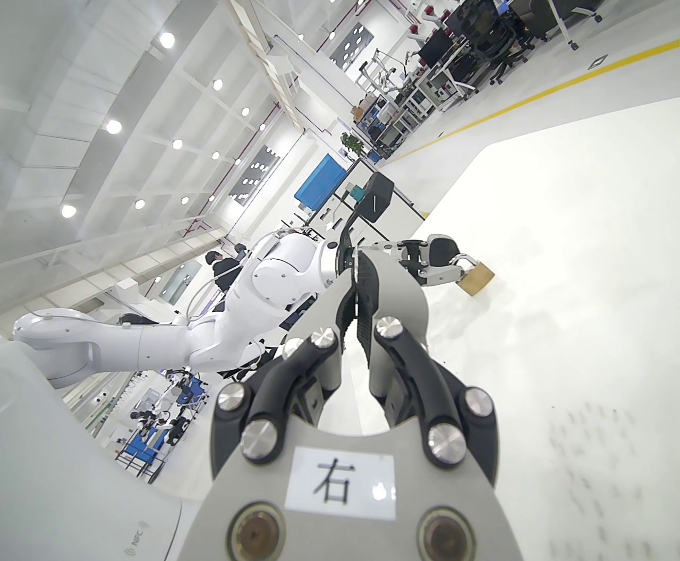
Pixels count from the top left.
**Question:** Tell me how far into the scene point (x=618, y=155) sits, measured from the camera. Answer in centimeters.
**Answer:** 29.2 cm

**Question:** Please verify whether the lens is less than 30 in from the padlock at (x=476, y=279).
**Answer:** yes

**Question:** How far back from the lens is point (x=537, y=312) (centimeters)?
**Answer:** 26.7 cm

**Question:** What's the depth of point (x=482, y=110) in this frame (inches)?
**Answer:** 126.9 in

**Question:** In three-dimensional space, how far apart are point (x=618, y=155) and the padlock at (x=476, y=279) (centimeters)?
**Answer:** 22.4 cm

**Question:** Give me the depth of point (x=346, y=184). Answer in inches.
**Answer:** 78.6 in

